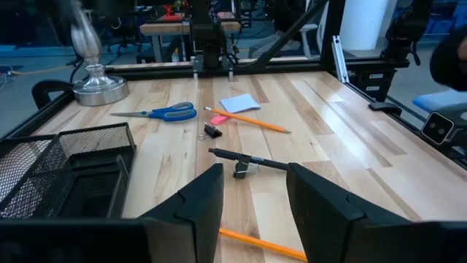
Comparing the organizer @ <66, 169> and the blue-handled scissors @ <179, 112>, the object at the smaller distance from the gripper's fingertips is the organizer.
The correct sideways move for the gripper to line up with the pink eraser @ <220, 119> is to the left.
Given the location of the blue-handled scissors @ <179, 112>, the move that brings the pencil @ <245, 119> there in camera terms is 138 mm left, 15 mm up and 19 mm forward.
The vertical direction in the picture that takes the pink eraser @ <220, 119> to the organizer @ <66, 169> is down.
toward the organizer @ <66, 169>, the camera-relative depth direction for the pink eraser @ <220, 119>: closer
